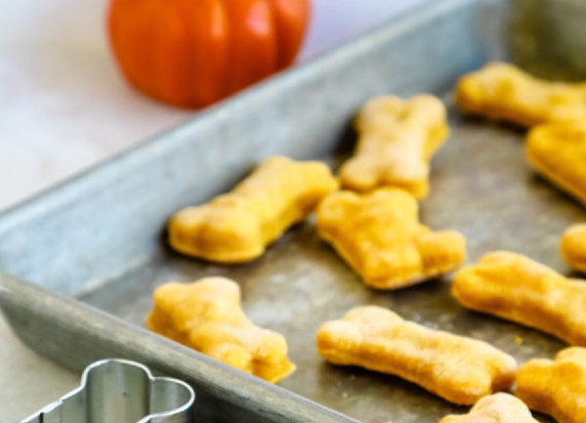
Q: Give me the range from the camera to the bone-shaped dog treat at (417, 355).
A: The bone-shaped dog treat at (417, 355) is at a depth of 459 mm.
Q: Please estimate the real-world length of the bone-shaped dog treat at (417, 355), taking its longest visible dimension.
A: Along its longest axis, the bone-shaped dog treat at (417, 355) measures 55 mm.
